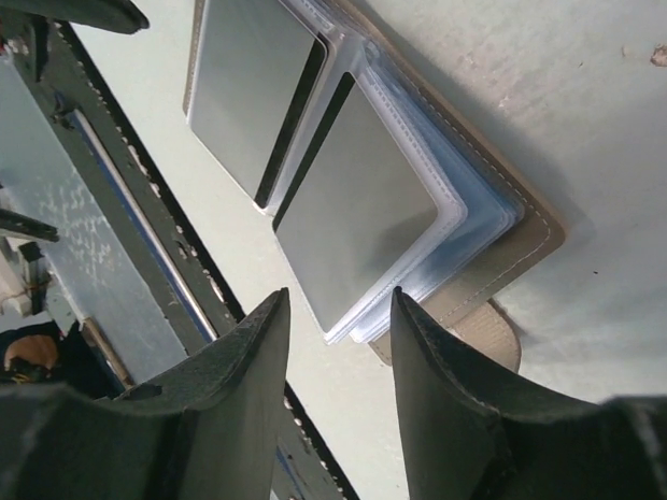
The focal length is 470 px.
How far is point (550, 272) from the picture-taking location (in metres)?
0.13

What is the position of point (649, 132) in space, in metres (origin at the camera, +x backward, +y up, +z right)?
(-0.100, 0.026, 0.070)

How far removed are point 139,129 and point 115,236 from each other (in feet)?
0.47

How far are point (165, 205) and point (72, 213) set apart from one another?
8.91 inches

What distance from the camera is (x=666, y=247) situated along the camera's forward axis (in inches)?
4.24

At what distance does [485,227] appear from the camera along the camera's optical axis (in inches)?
5.00

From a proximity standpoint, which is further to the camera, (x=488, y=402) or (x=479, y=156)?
(x=479, y=156)

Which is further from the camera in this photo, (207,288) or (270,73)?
(207,288)

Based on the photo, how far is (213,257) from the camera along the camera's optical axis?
290mm

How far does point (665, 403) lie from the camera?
1.27 inches

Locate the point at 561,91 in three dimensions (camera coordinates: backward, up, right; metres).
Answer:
(-0.109, 0.038, 0.055)

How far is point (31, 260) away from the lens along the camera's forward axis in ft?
2.31

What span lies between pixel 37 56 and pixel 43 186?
218mm

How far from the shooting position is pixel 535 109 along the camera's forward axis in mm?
116

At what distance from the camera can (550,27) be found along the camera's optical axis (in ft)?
0.34

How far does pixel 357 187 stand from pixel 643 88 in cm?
8.1

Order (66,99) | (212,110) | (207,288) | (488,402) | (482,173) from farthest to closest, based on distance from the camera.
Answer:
(66,99) → (207,288) → (212,110) → (482,173) → (488,402)

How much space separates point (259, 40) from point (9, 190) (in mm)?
700

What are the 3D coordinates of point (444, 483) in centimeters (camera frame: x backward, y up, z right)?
(-7.0, -3.5, 1.7)

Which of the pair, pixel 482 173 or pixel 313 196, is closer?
pixel 482 173

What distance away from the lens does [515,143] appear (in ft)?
0.40

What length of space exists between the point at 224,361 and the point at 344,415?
186 millimetres

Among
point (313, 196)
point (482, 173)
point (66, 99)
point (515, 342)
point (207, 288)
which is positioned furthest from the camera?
point (66, 99)
